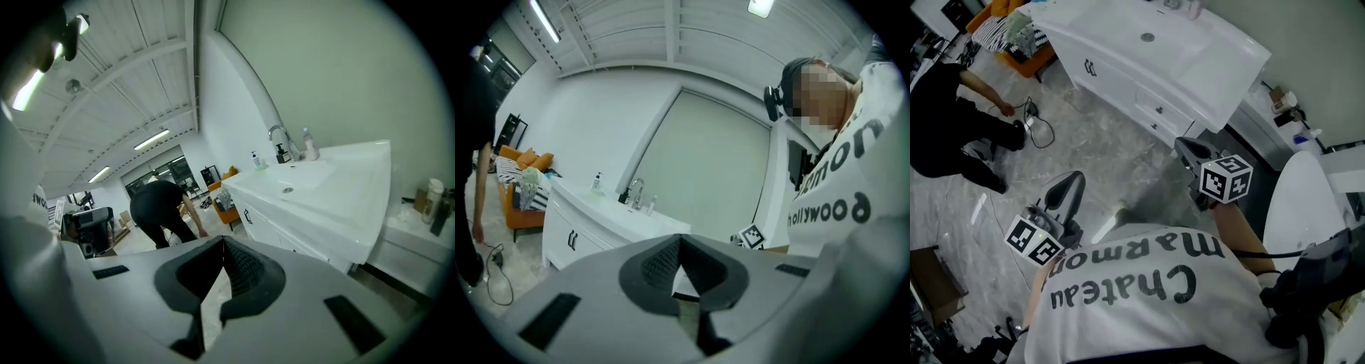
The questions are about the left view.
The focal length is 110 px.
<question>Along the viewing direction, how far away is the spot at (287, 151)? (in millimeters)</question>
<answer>687mm</answer>
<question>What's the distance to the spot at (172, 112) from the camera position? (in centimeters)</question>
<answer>249.2cm</answer>
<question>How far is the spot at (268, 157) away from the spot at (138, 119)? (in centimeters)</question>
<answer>313.8cm</answer>
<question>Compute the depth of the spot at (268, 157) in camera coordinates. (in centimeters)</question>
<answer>98.7cm</answer>
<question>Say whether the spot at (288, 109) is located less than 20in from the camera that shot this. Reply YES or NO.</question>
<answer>NO</answer>
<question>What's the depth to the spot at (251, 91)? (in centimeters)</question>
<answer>76.3cm</answer>
